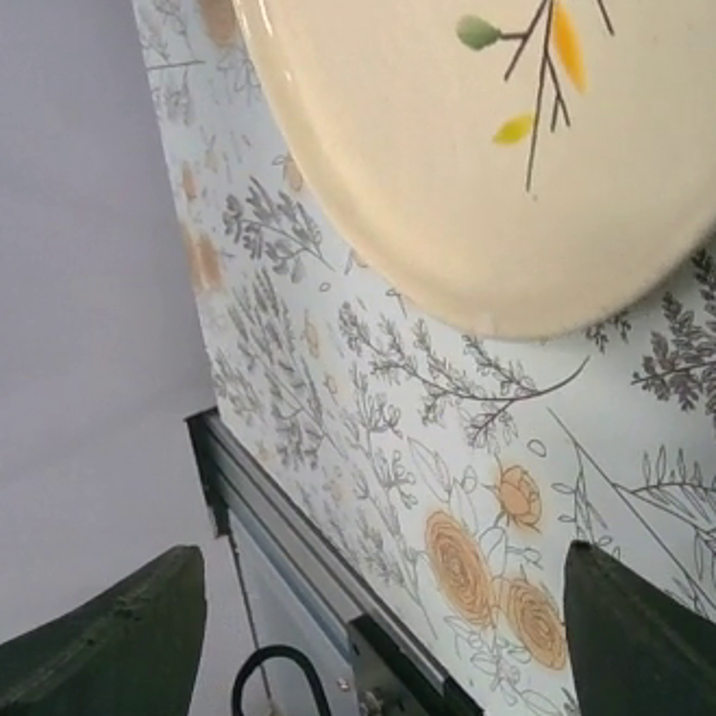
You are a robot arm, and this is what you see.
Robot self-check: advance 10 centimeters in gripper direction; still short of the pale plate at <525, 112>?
no
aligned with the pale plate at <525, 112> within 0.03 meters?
no
